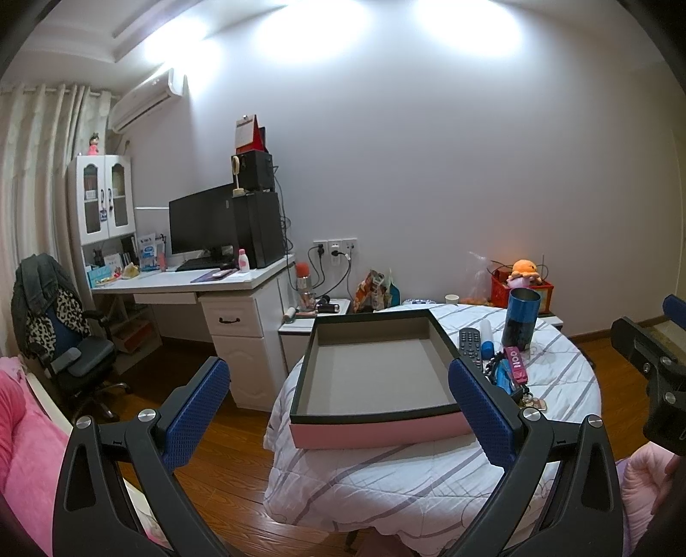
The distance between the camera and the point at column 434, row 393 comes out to 1.1ft.
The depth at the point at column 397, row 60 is 3.5ft.
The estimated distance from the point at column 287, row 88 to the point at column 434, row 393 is 5.3ft.
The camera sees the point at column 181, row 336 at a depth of 6.4ft.
